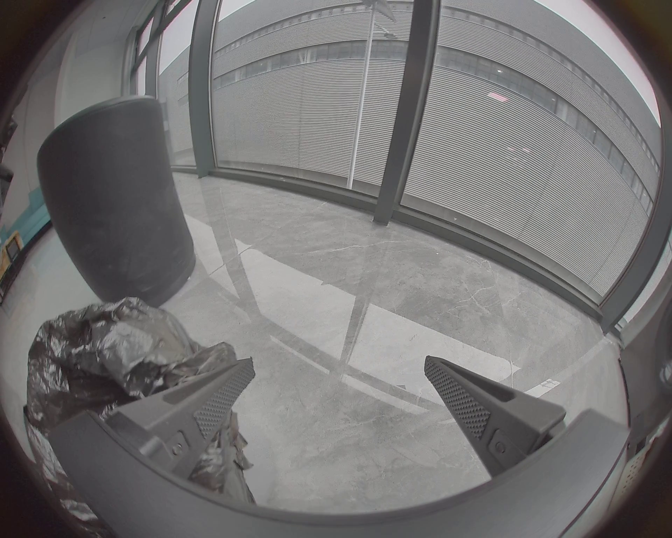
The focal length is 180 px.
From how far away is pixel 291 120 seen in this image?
77.6 cm

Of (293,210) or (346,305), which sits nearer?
(346,305)

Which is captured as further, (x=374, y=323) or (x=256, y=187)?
(x=256, y=187)

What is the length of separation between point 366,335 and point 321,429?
0.19 m

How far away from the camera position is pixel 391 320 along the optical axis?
15.21 inches

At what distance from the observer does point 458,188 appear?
0.62m

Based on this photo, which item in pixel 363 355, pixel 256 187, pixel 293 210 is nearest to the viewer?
pixel 363 355

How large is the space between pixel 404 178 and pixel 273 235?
0.57m

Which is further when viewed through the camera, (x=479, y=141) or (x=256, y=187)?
(x=256, y=187)

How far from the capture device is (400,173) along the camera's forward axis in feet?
1.99

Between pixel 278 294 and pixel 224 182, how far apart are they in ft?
3.78

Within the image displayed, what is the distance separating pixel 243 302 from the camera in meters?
0.39

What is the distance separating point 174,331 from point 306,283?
330mm

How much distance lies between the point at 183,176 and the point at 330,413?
2212mm

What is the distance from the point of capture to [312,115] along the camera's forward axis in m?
0.72

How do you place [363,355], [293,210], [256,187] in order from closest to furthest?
[363,355] < [293,210] < [256,187]

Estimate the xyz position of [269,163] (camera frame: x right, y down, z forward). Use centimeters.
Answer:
(-41.7, -66.7, 99.9)

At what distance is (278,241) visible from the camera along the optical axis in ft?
1.91

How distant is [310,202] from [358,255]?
465mm

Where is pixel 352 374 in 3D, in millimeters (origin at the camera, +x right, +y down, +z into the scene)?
(31, 188, 292)

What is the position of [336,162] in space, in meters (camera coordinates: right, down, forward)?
(0.006, -0.534, 0.828)

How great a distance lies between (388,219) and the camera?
0.73m

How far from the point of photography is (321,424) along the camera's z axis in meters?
0.23
